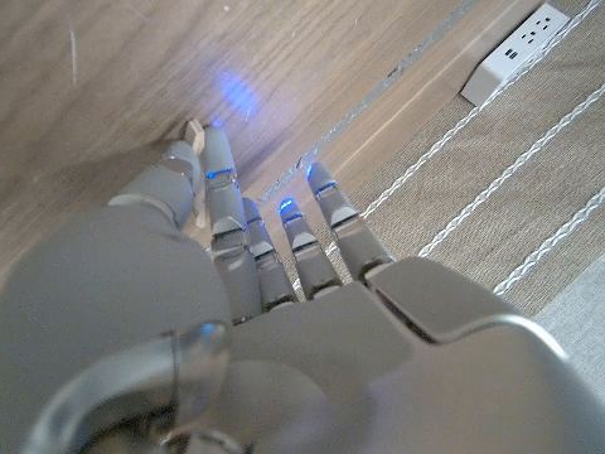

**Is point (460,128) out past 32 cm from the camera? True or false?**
True

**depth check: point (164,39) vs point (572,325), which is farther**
point (572,325)

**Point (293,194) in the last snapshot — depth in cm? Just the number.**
29

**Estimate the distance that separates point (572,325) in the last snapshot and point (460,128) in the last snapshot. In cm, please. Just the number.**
31

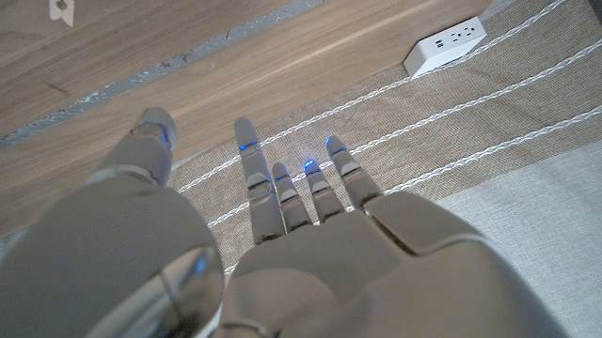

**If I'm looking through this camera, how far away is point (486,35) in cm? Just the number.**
46

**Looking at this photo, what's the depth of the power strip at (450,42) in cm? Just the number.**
43

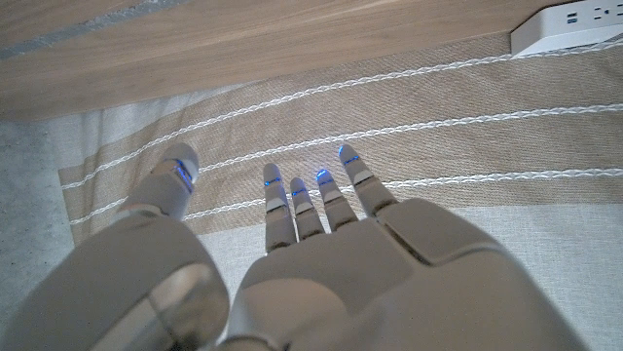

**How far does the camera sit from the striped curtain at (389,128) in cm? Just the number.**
45

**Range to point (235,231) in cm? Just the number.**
56

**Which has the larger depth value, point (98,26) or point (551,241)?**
point (551,241)

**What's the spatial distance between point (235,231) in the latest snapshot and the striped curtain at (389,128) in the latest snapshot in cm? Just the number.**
43

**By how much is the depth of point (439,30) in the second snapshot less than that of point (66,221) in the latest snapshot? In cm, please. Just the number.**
27

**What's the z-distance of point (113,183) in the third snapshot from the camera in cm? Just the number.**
64

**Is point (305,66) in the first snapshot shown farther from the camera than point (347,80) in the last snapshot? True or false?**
False

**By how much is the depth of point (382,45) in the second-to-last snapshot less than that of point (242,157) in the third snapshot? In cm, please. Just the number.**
14

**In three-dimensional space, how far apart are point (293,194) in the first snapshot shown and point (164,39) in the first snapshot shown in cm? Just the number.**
20

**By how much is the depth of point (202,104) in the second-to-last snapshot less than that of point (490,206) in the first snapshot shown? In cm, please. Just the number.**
13

